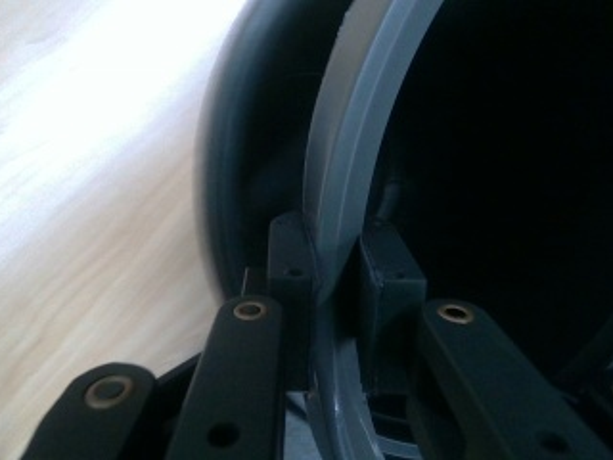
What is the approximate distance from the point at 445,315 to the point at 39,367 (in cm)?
43.8

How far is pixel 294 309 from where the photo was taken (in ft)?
0.268

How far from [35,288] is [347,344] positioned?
38.5 centimetres

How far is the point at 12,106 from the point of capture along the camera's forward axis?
34.5 cm

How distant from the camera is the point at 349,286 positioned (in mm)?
92

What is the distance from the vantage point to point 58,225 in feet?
1.219

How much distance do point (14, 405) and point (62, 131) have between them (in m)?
0.267

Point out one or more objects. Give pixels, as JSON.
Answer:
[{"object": "grey ring", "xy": [353, 163]}]

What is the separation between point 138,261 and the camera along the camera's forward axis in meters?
0.398

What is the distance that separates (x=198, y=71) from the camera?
383 millimetres

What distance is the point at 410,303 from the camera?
79mm

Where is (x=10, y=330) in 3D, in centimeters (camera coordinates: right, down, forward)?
(-27.7, 9.4, 37.5)

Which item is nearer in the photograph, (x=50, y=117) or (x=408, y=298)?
(x=408, y=298)

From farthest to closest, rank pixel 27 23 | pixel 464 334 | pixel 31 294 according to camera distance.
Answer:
pixel 31 294 → pixel 27 23 → pixel 464 334

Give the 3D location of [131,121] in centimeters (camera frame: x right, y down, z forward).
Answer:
(-16.1, -9.9, 37.4)

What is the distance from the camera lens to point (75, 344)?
39.4 centimetres

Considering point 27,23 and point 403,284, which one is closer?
point 403,284

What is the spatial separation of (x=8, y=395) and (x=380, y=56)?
46.8 centimetres
